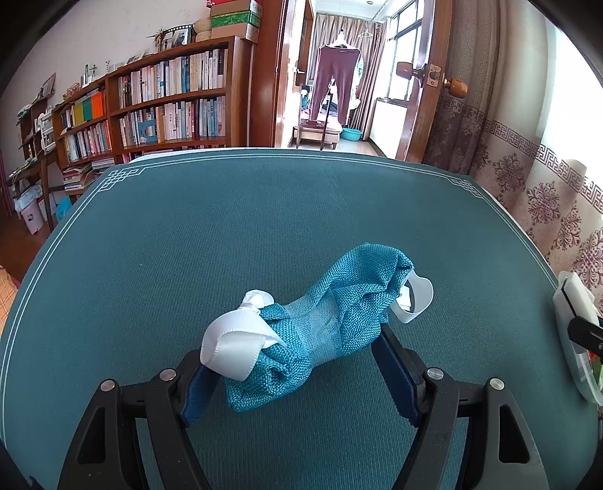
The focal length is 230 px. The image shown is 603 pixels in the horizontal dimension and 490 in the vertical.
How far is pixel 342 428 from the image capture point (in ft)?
0.34

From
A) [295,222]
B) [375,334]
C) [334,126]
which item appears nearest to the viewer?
[375,334]

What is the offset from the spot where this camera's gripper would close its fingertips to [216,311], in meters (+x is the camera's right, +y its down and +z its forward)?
(-0.058, -0.004, 0.014)

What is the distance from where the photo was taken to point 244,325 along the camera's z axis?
7.3 cm

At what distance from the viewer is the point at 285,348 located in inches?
3.11

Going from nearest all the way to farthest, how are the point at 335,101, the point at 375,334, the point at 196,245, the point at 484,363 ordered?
the point at 375,334 → the point at 484,363 → the point at 196,245 → the point at 335,101

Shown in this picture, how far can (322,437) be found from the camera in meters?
0.10

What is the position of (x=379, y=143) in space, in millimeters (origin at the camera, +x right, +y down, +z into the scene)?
(1174, -1894, 3121)

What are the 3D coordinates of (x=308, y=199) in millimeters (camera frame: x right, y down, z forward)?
(5, -72, 248)

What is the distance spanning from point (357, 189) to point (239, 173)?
0.503ft

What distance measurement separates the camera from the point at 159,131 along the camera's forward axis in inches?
35.40

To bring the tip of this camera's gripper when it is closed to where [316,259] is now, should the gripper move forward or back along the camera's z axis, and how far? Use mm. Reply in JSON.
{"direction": "forward", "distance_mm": 56}

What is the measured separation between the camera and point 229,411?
10.3 cm

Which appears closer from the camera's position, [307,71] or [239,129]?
[239,129]

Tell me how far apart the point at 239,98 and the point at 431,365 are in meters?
1.15

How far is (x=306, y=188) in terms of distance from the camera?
0.26 m

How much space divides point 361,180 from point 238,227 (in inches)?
7.34

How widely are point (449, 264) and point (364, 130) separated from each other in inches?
160.53

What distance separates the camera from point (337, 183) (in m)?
0.28

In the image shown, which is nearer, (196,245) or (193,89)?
(196,245)

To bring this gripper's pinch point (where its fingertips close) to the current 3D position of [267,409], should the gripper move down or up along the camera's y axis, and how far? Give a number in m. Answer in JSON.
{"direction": "down", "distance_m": 0.043}

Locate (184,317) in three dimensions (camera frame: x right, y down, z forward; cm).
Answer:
(-8.0, 3.5, 13.9)

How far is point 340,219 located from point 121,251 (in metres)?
0.22

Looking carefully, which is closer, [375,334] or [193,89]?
[375,334]

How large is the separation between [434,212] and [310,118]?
8.724 ft

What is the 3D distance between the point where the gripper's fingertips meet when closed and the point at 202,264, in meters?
0.10

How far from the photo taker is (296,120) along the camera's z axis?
2567 mm
